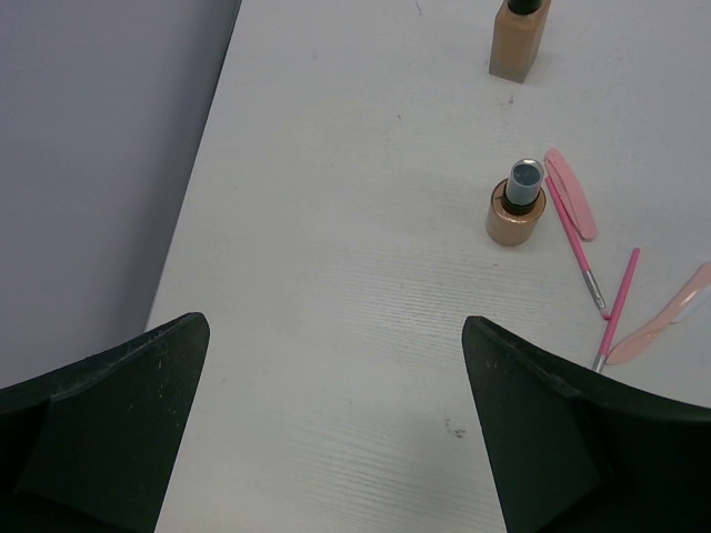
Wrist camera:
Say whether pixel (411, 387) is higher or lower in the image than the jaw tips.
lower

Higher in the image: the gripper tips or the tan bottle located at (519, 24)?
the tan bottle located at (519, 24)

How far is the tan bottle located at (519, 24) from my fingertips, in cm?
about 28.4 centimeters

